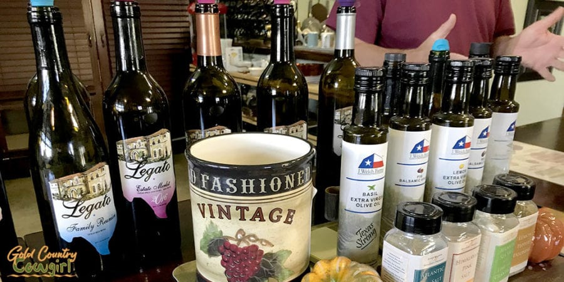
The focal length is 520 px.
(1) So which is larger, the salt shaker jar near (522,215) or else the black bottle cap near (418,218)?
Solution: the salt shaker jar
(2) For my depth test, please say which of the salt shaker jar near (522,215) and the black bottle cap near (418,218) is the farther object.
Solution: the salt shaker jar
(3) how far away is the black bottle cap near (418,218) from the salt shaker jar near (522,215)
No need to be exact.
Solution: 180 millimeters
